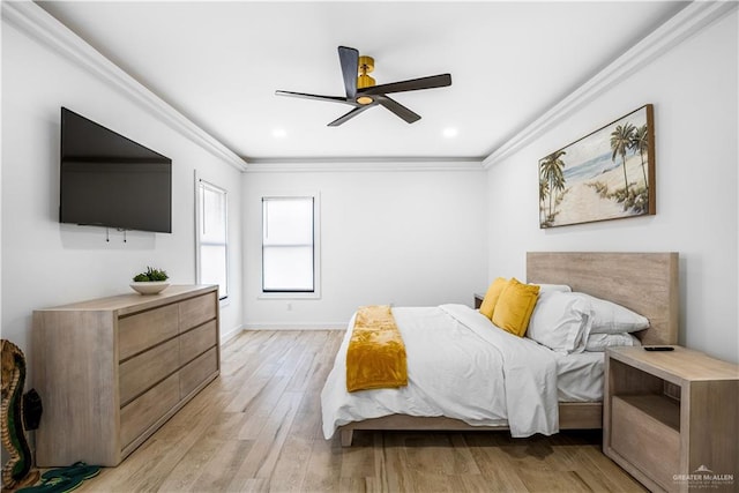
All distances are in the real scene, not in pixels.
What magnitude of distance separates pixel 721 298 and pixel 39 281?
12.7 ft

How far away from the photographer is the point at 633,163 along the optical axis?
2555 millimetres

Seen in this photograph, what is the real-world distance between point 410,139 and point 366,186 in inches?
49.4

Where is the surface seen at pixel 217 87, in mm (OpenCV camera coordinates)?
(-1291, -1355, 3084)

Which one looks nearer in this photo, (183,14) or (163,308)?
(183,14)

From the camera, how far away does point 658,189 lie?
2.39 meters

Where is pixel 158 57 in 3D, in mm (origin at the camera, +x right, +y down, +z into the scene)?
(-1509, -1356, 2598)

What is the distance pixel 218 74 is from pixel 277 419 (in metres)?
2.69

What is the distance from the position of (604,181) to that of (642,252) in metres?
0.65

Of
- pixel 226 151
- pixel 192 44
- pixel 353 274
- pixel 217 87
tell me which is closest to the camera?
pixel 192 44

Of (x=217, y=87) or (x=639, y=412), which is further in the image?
(x=217, y=87)

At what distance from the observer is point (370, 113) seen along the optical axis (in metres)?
3.73

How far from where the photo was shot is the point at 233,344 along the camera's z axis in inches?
188

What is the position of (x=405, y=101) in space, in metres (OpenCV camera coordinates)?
(0.34, -1.37, 3.41)

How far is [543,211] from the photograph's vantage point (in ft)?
12.6

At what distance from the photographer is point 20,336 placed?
202 centimetres

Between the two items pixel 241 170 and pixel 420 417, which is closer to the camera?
pixel 420 417

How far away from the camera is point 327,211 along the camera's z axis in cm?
561

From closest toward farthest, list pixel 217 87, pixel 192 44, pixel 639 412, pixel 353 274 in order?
pixel 639 412 → pixel 192 44 → pixel 217 87 → pixel 353 274

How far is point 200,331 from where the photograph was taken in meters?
3.24

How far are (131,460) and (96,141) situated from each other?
81.2 inches

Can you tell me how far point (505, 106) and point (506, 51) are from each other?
1.06m

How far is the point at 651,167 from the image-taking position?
7.91 ft
